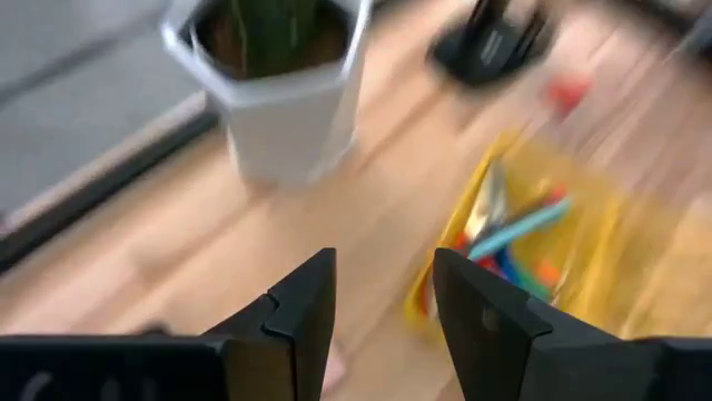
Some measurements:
Work out whether the spot at pixel (379, 245) or the spot at pixel (464, 74) is the more distant one.
1. the spot at pixel (379, 245)
2. the spot at pixel (464, 74)
2
0.1 metres — is the spot at pixel (127, 287) closer than that to the camera?
1. No
2. Yes
1
How far is the spot at pixel (652, 37) from the spot at pixel (66, 222)?
1. 0.352 metres
2. 0.720 metres
2
What is the depth value of the spot at pixel (652, 37)?
1. 0.490 metres
2. 1.056 metres
3. 0.719 metres
4. 1.550 metres
1
Quick one: depth of the spot at pixel (658, 154)?
1. 0.250 metres
2. 0.402 metres
2
